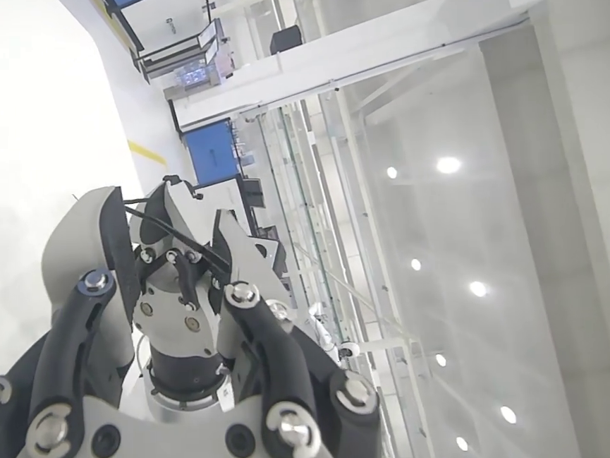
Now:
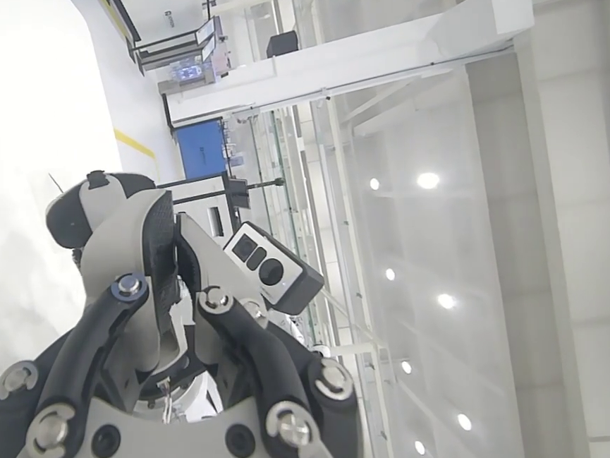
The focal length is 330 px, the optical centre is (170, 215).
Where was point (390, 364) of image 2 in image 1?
[423, 358]
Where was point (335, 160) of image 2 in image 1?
[348, 151]
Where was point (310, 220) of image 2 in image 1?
[327, 214]
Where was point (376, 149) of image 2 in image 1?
[390, 137]
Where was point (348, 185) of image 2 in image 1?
[364, 176]
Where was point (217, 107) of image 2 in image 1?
[224, 108]
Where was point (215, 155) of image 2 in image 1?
[226, 156]
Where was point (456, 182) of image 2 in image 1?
[479, 164]
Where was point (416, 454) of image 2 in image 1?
[458, 450]
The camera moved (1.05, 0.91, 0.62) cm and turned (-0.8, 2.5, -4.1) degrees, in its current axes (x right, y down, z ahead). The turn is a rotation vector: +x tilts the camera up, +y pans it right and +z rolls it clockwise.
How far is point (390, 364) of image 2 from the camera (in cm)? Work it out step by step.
Same point in image 1: (423, 358)
Lens distortion: too large to triangulate
Depth by eye ≈ 407.6 cm
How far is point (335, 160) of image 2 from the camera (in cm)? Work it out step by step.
Same point in image 1: (348, 151)
Lens distortion: small
Without the rotation = (348, 151) rotated by (0.8, -2.5, 4.1) degrees = (334, 160)
Disparity in x = 334 - 335 = -1 px, too small to triangulate
Depth by eye ≈ 441.5 cm
